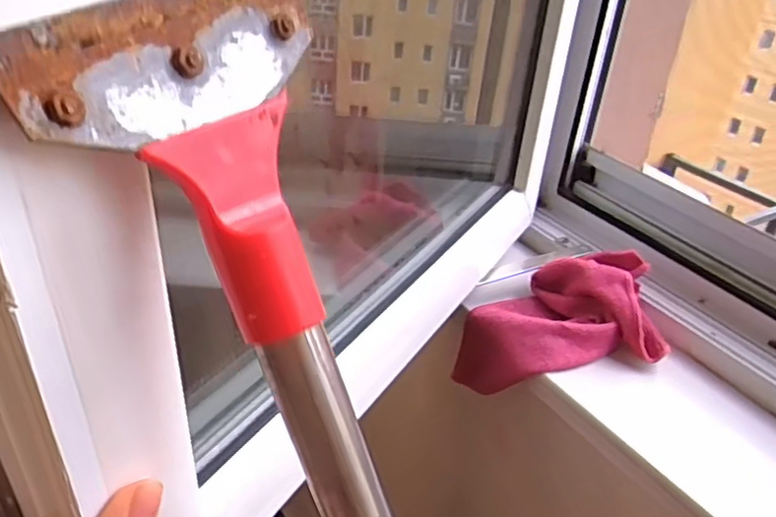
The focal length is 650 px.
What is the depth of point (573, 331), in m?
0.512
